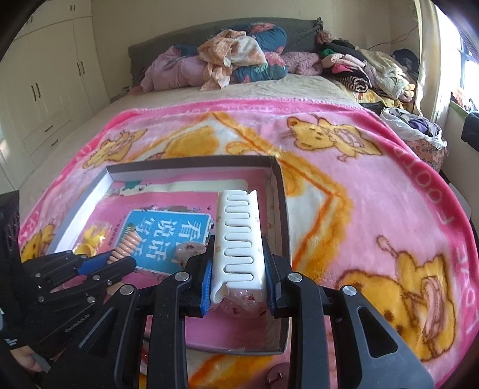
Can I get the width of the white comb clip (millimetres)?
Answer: I'd estimate 25 millimetres.
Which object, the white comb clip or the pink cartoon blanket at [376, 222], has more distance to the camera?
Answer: Farther: the pink cartoon blanket
